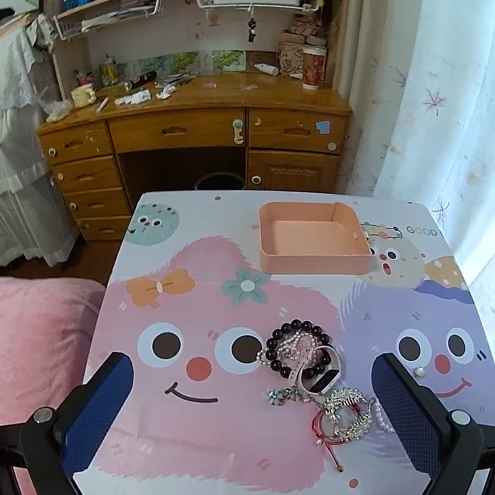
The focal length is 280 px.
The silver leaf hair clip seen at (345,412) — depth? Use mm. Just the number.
323
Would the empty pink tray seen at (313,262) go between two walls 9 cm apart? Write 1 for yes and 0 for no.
0
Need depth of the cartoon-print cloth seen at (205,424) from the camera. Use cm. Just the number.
31.6
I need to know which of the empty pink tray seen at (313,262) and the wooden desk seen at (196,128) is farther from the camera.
wooden desk
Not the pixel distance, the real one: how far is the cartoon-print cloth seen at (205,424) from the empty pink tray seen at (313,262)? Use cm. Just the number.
28.1
